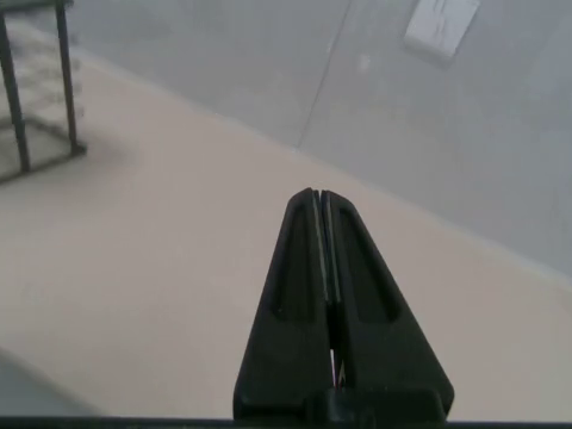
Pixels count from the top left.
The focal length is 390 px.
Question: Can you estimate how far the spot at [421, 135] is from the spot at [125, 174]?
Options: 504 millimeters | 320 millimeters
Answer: 504 millimeters

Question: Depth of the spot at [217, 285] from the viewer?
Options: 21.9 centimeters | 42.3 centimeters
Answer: 42.3 centimeters

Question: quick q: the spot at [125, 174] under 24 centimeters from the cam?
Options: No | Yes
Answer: No

